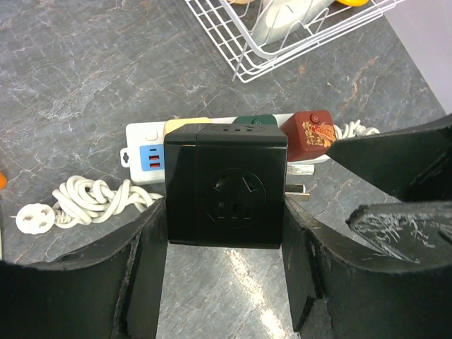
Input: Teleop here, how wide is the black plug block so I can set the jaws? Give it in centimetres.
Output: 5.6
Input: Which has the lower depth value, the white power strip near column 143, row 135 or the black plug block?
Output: black plug block
